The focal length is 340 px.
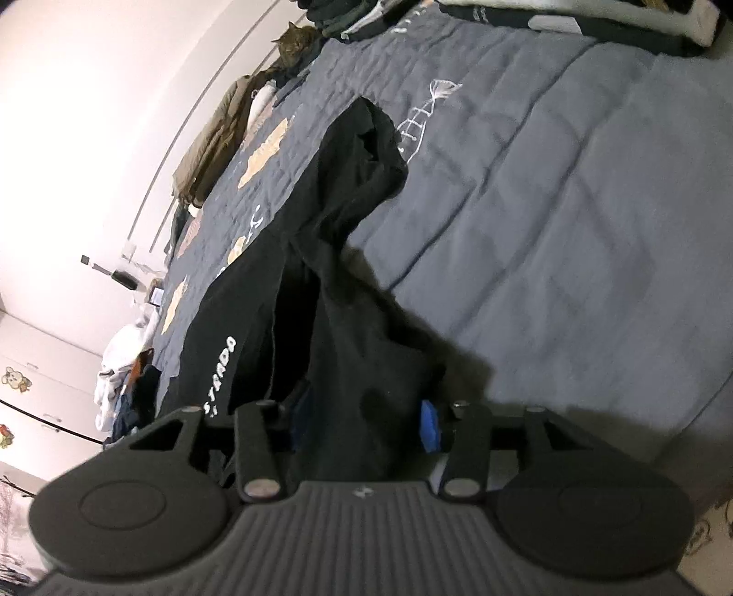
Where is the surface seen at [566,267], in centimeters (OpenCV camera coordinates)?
(8.7, -1.7, 12.6)

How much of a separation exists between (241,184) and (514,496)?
3.027 feet

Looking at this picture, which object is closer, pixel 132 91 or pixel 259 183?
pixel 259 183

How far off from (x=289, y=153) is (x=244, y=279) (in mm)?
286

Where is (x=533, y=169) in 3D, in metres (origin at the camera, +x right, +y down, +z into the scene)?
(0.090, -0.072, 0.153)

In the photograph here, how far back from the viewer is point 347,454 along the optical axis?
148 millimetres

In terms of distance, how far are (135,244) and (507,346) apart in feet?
7.141

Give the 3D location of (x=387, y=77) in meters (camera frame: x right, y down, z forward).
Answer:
(0.032, -0.291, 0.361)

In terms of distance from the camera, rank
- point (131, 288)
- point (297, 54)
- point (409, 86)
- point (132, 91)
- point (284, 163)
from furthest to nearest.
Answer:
point (131, 288) → point (132, 91) → point (297, 54) → point (284, 163) → point (409, 86)

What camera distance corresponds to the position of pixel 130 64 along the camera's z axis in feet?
3.653

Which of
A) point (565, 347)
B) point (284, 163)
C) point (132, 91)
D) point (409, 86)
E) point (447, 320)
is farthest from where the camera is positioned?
point (132, 91)

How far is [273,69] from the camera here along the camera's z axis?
4.148ft

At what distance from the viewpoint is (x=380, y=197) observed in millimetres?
263

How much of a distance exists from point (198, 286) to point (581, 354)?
0.764m

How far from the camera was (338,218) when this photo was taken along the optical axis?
0.944 feet

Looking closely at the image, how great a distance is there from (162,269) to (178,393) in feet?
5.948

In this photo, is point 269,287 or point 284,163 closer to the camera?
point 269,287

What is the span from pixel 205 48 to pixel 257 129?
0.738 meters

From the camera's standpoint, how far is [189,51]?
118.7 centimetres

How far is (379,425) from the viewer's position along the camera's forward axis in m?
0.140

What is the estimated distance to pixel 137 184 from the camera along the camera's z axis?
1.508m

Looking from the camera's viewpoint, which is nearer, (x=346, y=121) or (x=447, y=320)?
(x=447, y=320)

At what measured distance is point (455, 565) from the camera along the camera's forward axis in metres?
0.039
